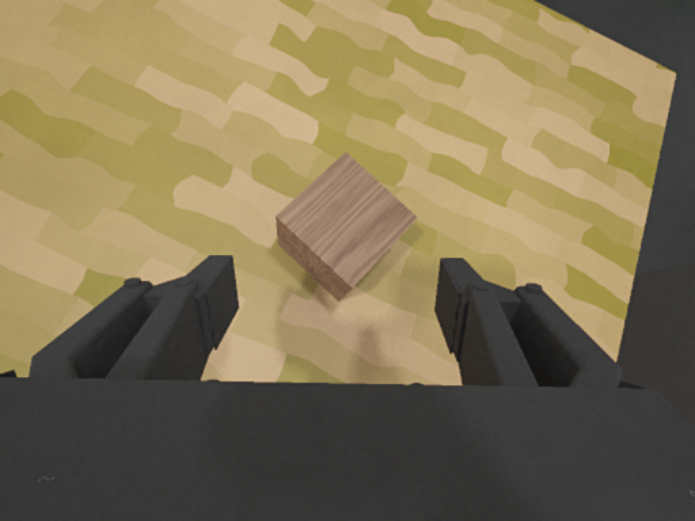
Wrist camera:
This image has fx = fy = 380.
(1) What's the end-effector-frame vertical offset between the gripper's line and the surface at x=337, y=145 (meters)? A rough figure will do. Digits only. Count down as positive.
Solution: -0.03
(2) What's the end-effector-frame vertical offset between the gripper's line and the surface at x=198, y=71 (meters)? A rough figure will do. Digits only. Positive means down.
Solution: -0.08
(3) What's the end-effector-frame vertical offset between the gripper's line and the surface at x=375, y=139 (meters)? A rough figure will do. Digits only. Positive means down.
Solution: -0.03
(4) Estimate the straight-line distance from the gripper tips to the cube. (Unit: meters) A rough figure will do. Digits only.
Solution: 0.06
